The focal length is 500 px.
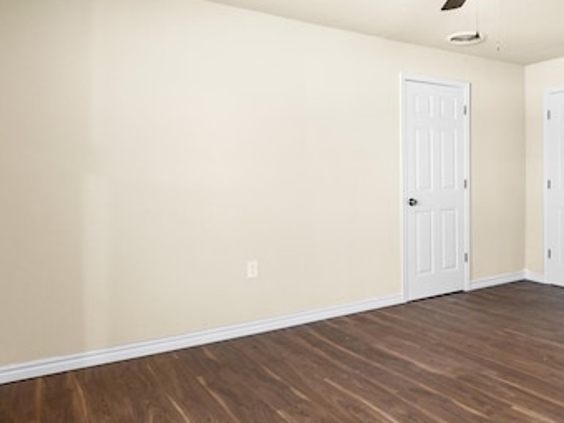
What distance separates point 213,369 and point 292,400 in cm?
71

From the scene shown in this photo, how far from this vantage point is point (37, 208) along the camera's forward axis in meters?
3.31

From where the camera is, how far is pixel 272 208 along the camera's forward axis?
13.1ft

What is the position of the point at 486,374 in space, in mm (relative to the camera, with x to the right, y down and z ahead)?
(1255, 993, 2958)

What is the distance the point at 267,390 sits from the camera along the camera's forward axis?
9.67 ft

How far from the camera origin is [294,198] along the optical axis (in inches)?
161

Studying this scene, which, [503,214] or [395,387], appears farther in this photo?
[503,214]

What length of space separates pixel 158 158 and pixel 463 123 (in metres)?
3.04

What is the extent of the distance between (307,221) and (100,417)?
2017 millimetres

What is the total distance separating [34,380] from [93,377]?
0.33 meters

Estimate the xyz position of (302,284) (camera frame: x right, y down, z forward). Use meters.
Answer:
(0.19, 0.59, 4.17)

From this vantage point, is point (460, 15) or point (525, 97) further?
point (525, 97)

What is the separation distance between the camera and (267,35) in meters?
3.93

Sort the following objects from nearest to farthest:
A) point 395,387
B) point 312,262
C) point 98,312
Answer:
point 395,387
point 98,312
point 312,262

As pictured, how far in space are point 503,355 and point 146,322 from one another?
2.42m

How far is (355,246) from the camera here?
14.4ft

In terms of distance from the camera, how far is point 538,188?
5243 mm

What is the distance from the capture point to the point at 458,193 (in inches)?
193

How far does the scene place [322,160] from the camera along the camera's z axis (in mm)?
4191

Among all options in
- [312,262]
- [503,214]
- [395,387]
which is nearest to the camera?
[395,387]

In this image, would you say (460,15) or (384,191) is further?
(384,191)

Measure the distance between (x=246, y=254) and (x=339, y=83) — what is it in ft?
5.37

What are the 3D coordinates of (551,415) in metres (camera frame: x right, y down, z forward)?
(1.36, 1.03, 2.40)
